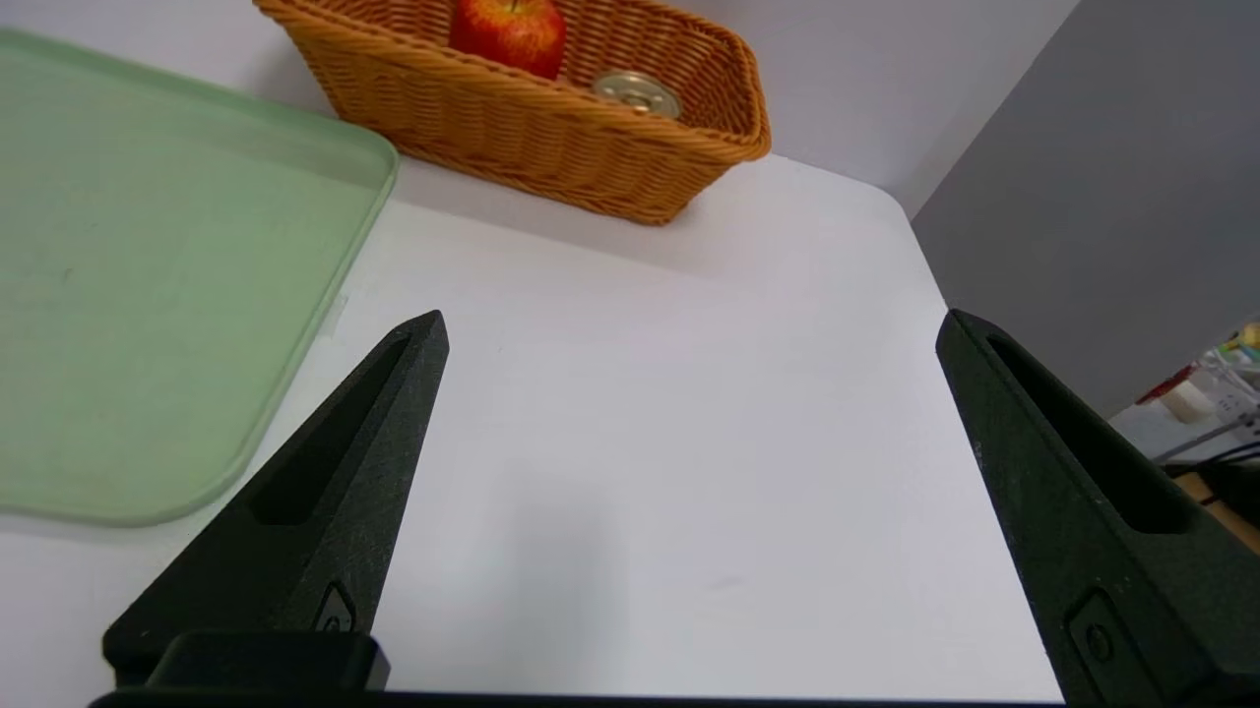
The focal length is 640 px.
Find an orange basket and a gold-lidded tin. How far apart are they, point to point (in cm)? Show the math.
Orange basket: at (518, 129), depth ~ 37.3 cm
Gold-lidded tin: at (658, 96), depth ~ 46.3 cm
Offset in the image plane ~ 10.2 cm
Depth offset = 46.3 - 37.3 = 9.0 cm
Straight-line distance = sqrt(offset in the image plane**2 + depth offset**2) = sqrt(10.2**2 + 9.0**2) = 13.6 cm
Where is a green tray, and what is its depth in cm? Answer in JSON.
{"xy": [194, 198], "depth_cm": 32.9}
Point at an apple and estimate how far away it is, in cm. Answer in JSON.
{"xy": [509, 30], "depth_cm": 40.6}
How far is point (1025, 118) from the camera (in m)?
0.624
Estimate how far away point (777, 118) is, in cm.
55.4
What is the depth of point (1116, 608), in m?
0.071
